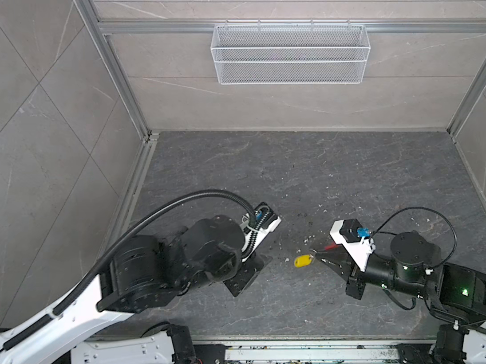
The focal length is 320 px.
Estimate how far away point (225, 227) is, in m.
0.420
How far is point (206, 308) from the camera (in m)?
0.830
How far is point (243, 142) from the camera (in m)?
1.200
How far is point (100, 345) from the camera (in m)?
0.537
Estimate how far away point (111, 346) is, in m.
0.548
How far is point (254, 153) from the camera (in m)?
1.167
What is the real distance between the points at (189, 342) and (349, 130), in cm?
86.9
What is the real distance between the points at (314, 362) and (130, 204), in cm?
72.1
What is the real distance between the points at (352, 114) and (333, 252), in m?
0.718
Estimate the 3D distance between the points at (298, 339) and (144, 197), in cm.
63.4
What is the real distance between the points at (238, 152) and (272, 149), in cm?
12.2
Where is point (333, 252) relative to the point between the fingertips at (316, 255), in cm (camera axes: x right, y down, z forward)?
2.8, -1.4, -3.3
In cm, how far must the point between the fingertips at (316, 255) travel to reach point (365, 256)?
10.6
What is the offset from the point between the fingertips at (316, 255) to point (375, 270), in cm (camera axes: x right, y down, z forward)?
9.4, 0.2, -8.3
